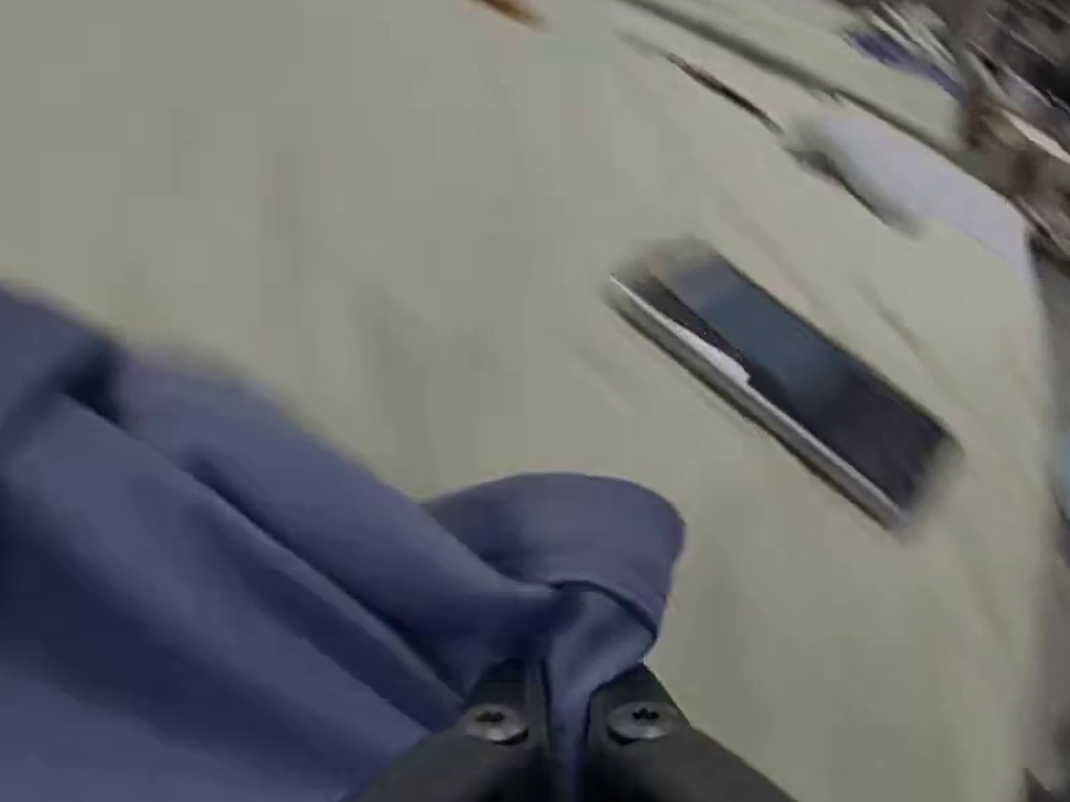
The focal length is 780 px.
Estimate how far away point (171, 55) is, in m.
0.347
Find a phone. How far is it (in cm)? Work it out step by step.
Location: (691, 301)
Edge pixels: (645, 261), (929, 488)
Size in the image = sqrt((929 - 645)^2 + (488 - 261)^2) = 364 px
Real size: about 14.4 cm
Distance = focal length * real size / size in the image = 780 * 14.4 / 364 = 30.9 cm
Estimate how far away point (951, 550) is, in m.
0.247
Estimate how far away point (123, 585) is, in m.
0.115
